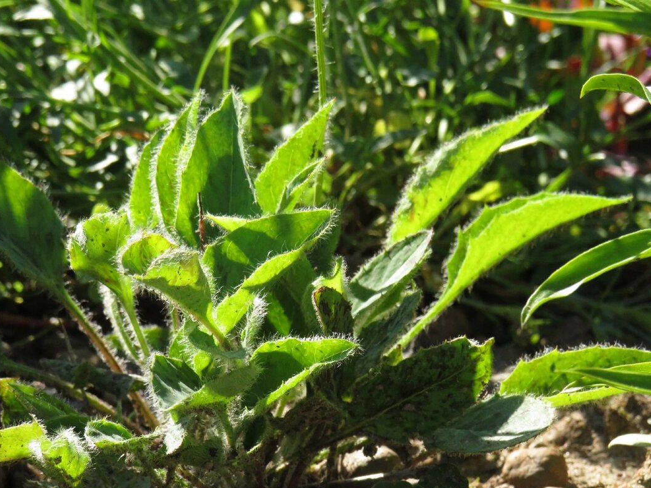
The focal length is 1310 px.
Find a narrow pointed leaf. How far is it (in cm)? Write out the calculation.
Position in the image: (504, 239)
Edge pixels: (400, 341), (627, 198)
Size in pixels = sqrt((627 - 400)^2 + (341 - 198)^2) = 268 px
True size ≈ 9.6 cm
Distance from the camera = focal length * true size / size in pixels = 1310 * 9.6 / 268 = 46.9 cm
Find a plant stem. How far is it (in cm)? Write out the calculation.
Position in the image: (67, 390)
Edge pixels: (5, 358), (142, 431)
Size in pixels = sqrt((142 - 5)^2 + (431 - 358)^2) = 155 px
True size ≈ 5.6 cm
Distance from the camera = focal length * true size / size in pixels = 1310 * 5.6 / 155 = 47.3 cm
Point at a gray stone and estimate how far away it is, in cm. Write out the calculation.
Position in the image: (535, 469)
Edge pixels: (501, 469), (566, 469)
Size in pixels = 566 - 501 = 65 px
True size ≈ 2.5 cm
Distance from the camera = focal length * true size / size in pixels = 1310 * 2.5 / 65 = 50.4 cm
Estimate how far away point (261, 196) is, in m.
0.46
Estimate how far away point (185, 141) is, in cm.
45.0
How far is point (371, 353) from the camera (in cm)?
44.1
